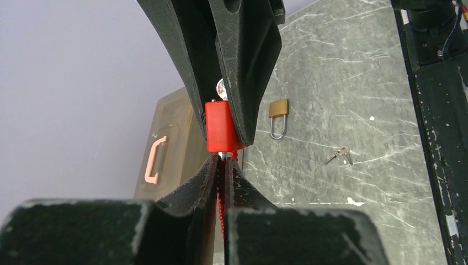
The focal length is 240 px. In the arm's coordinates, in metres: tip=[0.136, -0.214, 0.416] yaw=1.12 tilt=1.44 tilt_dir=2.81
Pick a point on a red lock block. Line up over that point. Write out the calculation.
Red lock block: pixel (223, 142)
Spot straight below the gripper: (382, 229)
Offset right in the picture ≈ 0.009 m (measured parallel to the ground, though from here the point appears left of the landing spot)
Offset up in the picture ≈ 0.007 m
Picture right, in the arm's axes = (cos(yaw), sin(yaw)) = (cos(1.12), sin(1.12)) = (0.436, 0.900)
Picture up, in the arm's axes = (-sin(yaw), cos(yaw)) = (-0.900, 0.436)
Move = offset right * picture right + offset up * picture up = 0.009 * (0.436, 0.900) + 0.007 * (-0.900, 0.436) = (-0.002, 0.011) m
Target = tip + move = (0.136, -0.214) + (-0.002, 0.011) = (0.134, -0.203) m
Length of the move = sqrt((-0.002)^2 + 0.011^2) = 0.011 m
Lined up already (within 0.02 m)? 0.011 < 0.02, so yes
